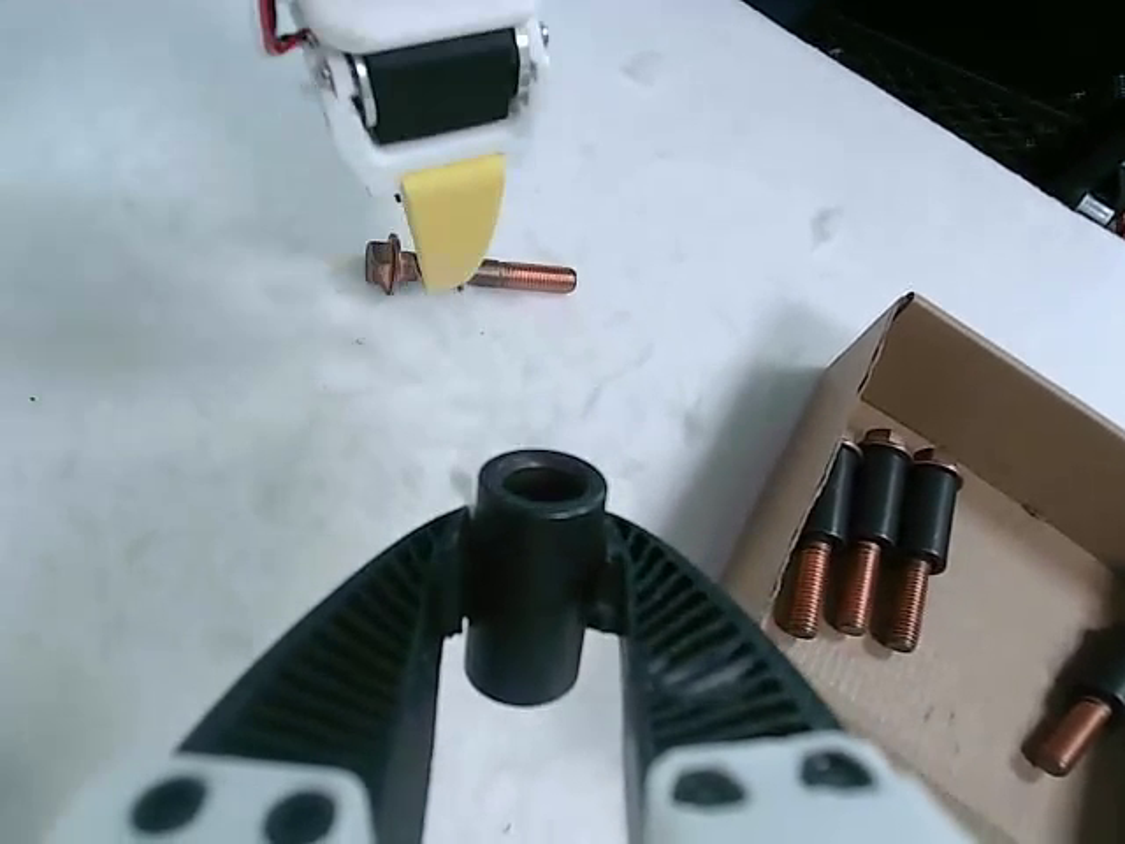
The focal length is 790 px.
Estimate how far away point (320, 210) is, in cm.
27.6
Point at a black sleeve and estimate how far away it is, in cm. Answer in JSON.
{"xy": [531, 589], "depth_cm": 12.2}
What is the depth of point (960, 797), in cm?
23.4
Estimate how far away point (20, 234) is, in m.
0.238
